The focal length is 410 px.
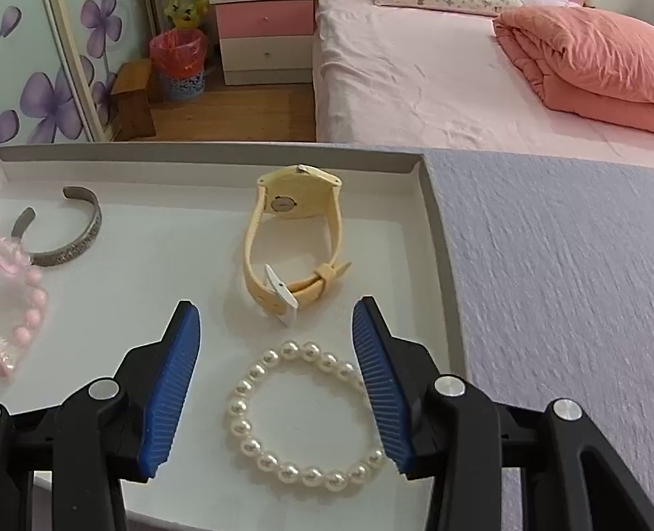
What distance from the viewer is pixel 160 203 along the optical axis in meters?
0.246

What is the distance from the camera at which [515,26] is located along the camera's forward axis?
108.8cm

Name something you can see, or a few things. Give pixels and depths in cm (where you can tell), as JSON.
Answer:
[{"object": "pink bed", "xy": [477, 86], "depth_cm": 98.8}, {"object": "nightstand", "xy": [265, 34], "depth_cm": 157.7}, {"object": "silver cuff", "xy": [64, 232], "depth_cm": 22.7}, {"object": "yellow watch", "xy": [292, 239], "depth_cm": 23.2}, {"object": "white tray", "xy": [432, 233], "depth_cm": 21.4}, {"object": "white pearl bracelet", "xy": [304, 419]}]

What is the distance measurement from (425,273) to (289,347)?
8.0 cm

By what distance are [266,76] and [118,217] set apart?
172.7 cm

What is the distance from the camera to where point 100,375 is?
0.175 metres

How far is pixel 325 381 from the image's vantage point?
182 millimetres

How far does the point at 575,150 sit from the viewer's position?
32.70 inches

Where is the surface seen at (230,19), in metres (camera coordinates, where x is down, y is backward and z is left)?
(-1.059, -1.512, 0.402)

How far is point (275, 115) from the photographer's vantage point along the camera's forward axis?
1.618 meters

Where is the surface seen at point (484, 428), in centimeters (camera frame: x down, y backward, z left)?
(3.2, -7.1, -3.1)

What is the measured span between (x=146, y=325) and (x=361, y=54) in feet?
3.644

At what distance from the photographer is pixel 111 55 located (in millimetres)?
1389

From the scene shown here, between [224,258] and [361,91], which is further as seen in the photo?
[361,91]

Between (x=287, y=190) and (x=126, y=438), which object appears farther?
(x=287, y=190)

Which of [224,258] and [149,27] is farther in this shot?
[149,27]

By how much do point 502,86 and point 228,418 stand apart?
3.707 ft

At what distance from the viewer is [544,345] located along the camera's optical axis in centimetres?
19.7
